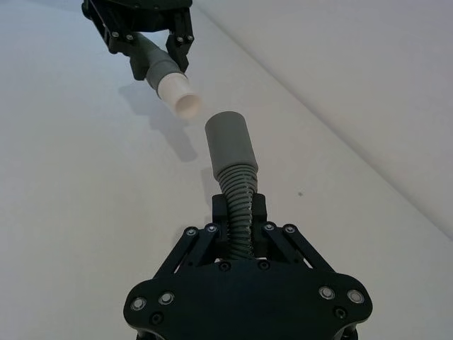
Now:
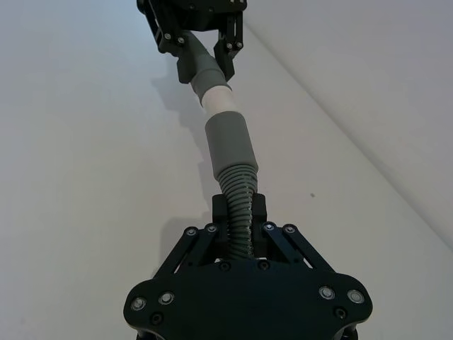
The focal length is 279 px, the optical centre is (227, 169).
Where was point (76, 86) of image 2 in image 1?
[53, 110]
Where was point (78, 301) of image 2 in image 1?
[70, 326]
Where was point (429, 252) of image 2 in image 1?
[419, 237]
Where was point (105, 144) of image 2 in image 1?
[86, 165]
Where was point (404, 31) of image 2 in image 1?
[373, 23]
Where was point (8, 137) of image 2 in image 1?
out of view
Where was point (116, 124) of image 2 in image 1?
[96, 143]
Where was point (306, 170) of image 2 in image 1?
[291, 169]
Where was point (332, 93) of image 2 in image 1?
[311, 89]
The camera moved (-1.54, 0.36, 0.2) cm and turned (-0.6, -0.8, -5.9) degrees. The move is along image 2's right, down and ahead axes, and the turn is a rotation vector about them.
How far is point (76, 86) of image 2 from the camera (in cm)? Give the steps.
Same point in image 1: (53, 110)
Lens distortion: small
With the camera's turn undone = (53, 110) rotated by (0.6, 0.8, 5.9) degrees = (65, 90)
Disparity in x = 65 - 76 = -11 px
Pixels from centre = 65 - 227 = -162 px
Depth = (focal length * move right - pixels from centre * move ahead) / disparity = (279 * (-1.54) - (-162) * 0.2) / (-11) = (-429.66 - (-32.4)) / (-11) = -397.26 / (-11) = 36.1 cm
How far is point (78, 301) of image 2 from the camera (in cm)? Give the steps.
Same point in image 1: (70, 326)
Lens distortion: small
With the camera's turn undone = (70, 326) rotated by (0.6, 0.8, 5.9) degrees = (61, 304)
Disparity in x = 61 - 78 = -17 px
Pixels from centre = 61 - 227 = -166 px
Depth = (focal length * move right - pixels from centre * move ahead) / disparity = (279 * (-1.54) - (-166) * 0.2) / (-17) = (-429.66 - (-33.2)) / (-17) = -396.46 / (-17) = 23.3 cm
